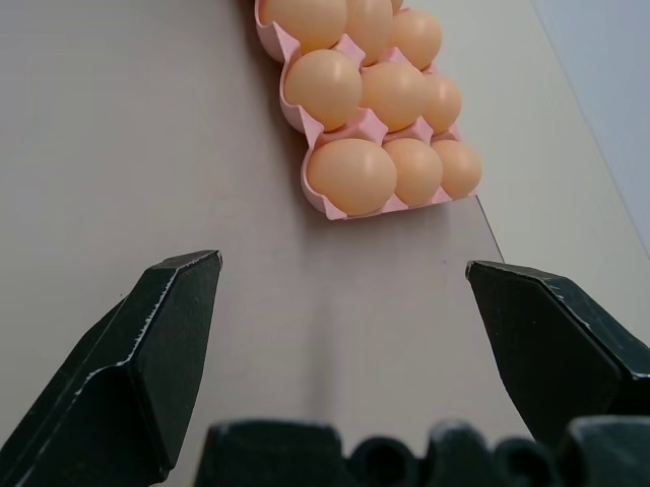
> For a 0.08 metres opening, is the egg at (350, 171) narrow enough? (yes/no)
yes
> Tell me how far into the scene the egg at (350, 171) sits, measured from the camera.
196 millimetres
